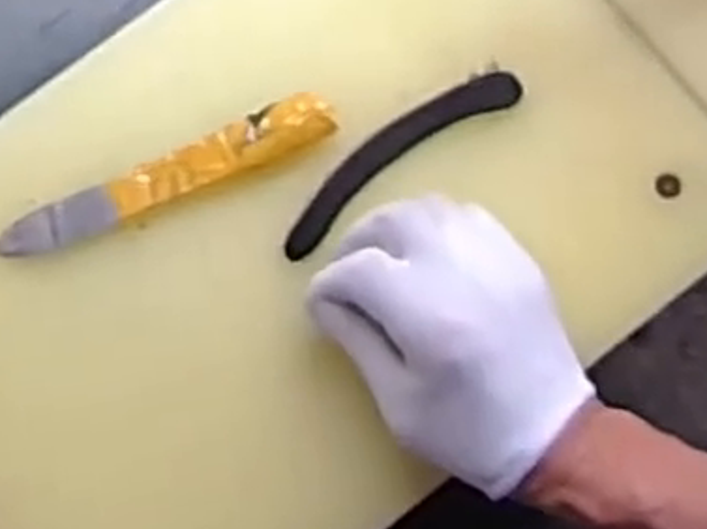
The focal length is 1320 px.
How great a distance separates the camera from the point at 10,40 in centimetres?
68.7

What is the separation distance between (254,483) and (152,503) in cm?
4.8

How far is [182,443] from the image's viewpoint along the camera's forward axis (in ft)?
2.007

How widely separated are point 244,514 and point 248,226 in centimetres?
13.3

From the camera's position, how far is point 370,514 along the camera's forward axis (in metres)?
0.601

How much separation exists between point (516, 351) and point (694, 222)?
0.430ft

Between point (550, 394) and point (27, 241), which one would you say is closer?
point (550, 394)

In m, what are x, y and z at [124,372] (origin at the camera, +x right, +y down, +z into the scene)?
(-0.107, 0.051, 0.614)

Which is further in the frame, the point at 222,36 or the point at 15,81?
the point at 15,81

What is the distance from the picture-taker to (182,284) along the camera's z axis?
0.619 m

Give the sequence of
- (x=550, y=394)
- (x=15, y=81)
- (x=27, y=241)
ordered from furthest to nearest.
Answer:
1. (x=15, y=81)
2. (x=27, y=241)
3. (x=550, y=394)

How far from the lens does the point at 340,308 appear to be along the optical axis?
0.580 metres

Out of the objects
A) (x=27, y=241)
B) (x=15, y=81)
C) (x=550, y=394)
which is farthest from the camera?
(x=15, y=81)

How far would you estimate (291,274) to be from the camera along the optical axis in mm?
619

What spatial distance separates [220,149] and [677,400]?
80.9cm

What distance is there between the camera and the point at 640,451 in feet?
1.833

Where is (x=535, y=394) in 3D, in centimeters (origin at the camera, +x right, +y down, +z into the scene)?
(7.5, 5.4, 55.3)

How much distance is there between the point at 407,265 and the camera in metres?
0.564

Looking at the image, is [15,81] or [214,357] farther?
[15,81]

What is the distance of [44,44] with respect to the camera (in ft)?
2.262

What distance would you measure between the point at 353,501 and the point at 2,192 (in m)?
0.219

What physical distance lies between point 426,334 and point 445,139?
0.128m

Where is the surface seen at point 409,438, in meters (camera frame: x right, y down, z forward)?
(0.024, 0.074, 0.572)
